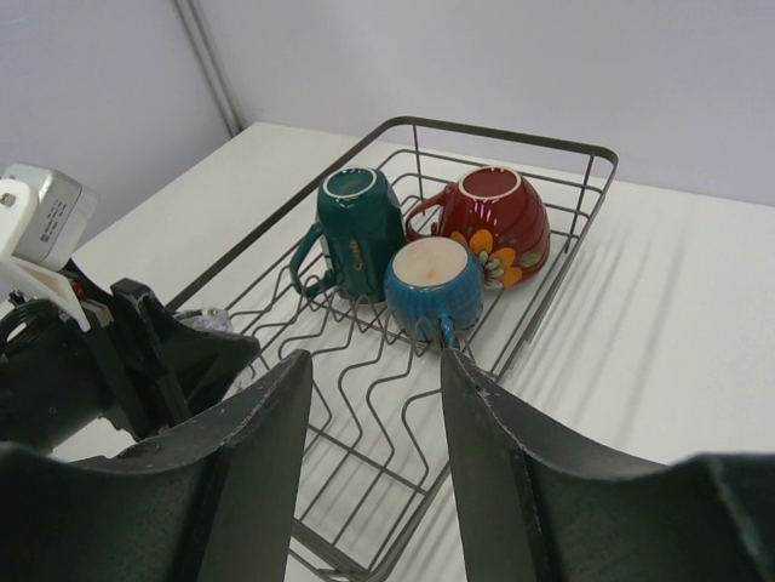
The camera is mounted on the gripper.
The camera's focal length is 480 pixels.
If the red patterned cup at x=493, y=211 got shoved toward the teal mug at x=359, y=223, would it move to the right from the camera's view?
Answer:
no
If the wrist camera rolled 180 degrees about its lens axis, on which side of the red patterned cup at x=493, y=211 would the teal mug appear, left or right?
Answer:
right
